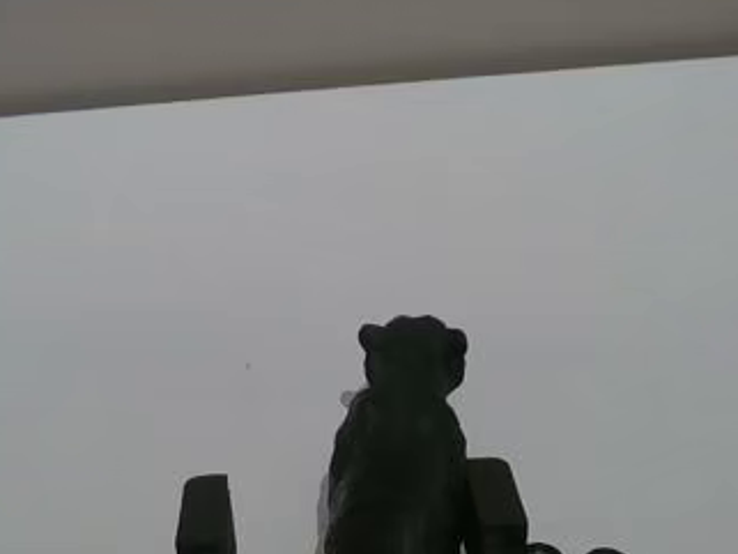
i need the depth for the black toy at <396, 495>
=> 156 millimetres
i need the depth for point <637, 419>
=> 207 millimetres
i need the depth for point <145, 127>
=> 261 millimetres
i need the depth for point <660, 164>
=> 254 millimetres
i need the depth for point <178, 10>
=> 251 millimetres
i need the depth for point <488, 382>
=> 211 millimetres
